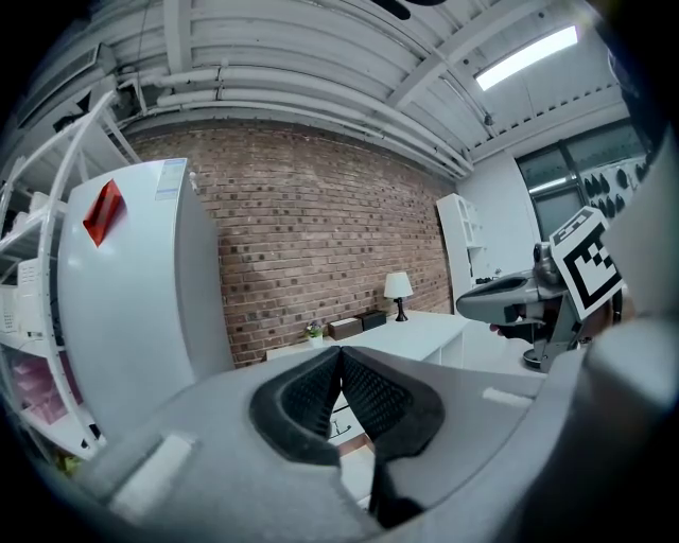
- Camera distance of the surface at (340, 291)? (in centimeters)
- Roughly 114.0 cm
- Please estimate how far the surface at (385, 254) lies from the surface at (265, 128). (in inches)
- Roughly 58.4 in
